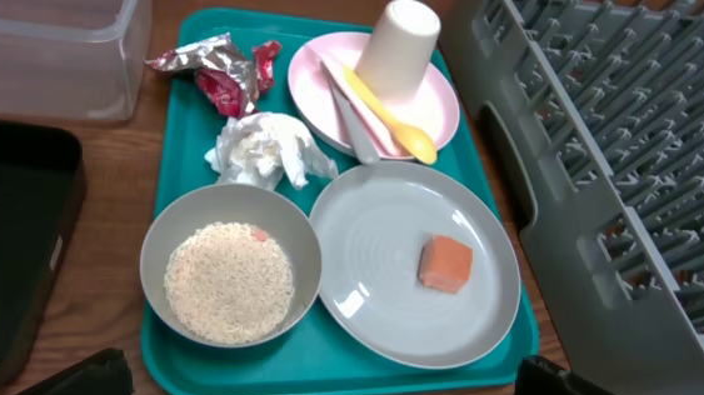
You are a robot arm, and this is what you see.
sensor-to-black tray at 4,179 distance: 312 mm.
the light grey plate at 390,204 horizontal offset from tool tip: 61 mm right.
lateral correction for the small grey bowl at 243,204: Left.
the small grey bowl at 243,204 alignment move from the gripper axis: 62 mm left, 50 mm down.
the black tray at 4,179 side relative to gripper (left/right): Left.
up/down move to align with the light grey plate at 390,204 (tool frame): 74 mm down.
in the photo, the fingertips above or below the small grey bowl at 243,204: Below.
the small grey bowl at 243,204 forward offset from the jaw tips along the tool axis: 217 mm.
